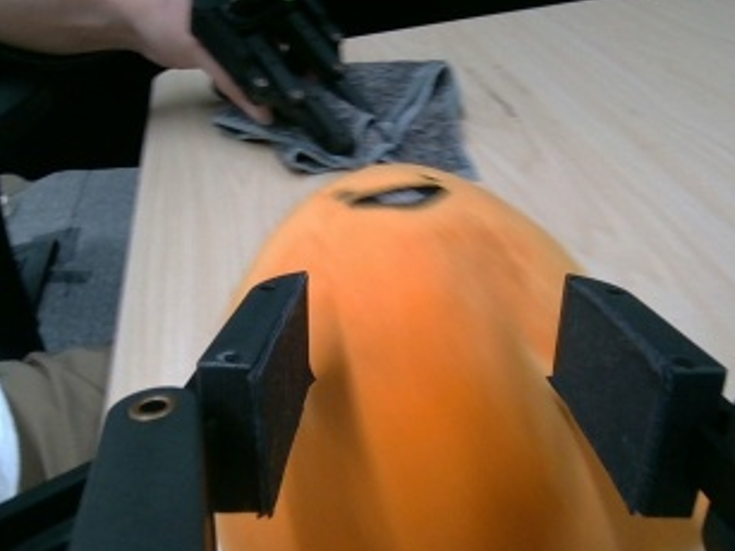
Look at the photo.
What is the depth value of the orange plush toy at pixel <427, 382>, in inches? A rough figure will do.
about 4 inches

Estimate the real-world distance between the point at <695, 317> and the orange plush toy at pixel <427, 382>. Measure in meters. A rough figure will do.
about 0.18 meters

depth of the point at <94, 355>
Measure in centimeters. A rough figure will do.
about 36 centimeters

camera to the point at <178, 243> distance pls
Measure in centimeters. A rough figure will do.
about 30 centimeters

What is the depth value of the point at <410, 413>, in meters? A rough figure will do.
about 0.11 meters

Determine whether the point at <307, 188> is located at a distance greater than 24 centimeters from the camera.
yes

